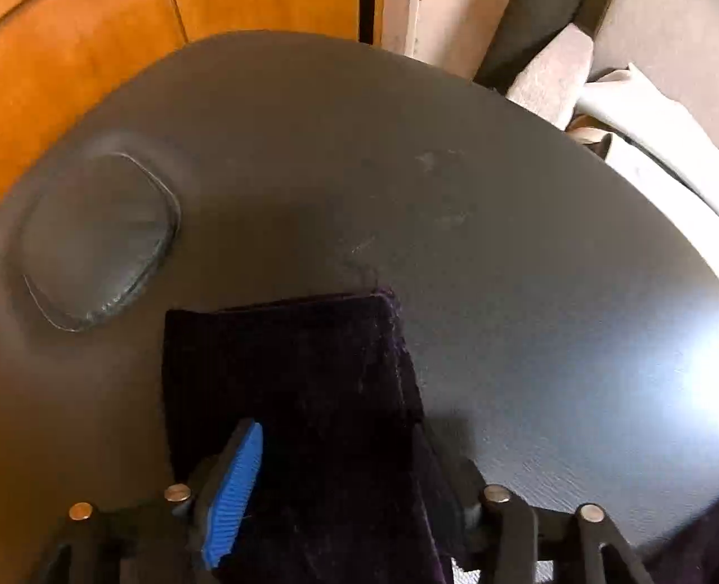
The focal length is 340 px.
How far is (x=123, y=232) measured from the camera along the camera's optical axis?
15.3 cm

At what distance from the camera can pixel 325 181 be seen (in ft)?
0.55

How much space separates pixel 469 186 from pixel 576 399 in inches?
4.64

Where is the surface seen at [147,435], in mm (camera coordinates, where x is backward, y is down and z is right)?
(-109, 55, -84)

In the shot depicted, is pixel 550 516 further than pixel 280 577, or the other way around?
pixel 280 577

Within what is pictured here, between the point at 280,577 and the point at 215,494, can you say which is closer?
the point at 215,494

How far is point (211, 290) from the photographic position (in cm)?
13.9

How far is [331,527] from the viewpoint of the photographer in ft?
0.31

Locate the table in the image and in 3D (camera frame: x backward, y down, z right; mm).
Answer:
[455,196], at (-167, -50, 49)

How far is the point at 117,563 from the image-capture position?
0.04 metres

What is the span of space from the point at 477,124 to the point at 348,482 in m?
0.22

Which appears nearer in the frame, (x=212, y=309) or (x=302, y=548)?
(x=302, y=548)

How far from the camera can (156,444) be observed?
4.25 inches

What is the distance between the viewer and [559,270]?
0.499 feet

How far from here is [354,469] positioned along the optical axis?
0.347 feet

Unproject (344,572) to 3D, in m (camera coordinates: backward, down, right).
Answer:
(-0.087, 0.093, -0.003)

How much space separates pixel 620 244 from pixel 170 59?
0.41 m

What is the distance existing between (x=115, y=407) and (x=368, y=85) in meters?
0.25
